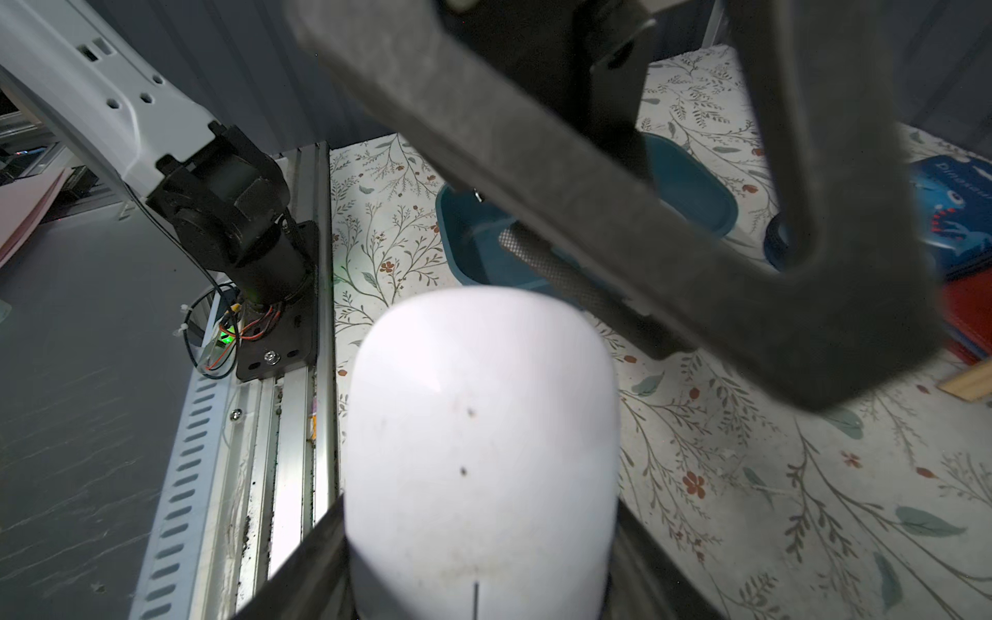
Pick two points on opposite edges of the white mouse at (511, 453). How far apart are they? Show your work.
True span: about 5.6 cm
Opposite edges: (342, 453), (619, 453)
Span in pixels = 619 - 342 = 277 px
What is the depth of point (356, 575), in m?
0.07
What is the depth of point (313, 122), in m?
0.55
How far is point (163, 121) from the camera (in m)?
0.25
